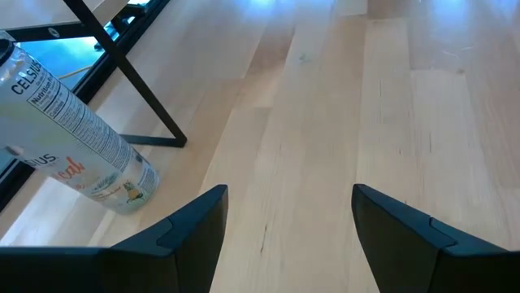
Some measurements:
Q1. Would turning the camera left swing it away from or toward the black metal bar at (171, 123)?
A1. toward

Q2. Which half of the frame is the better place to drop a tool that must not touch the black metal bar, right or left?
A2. right

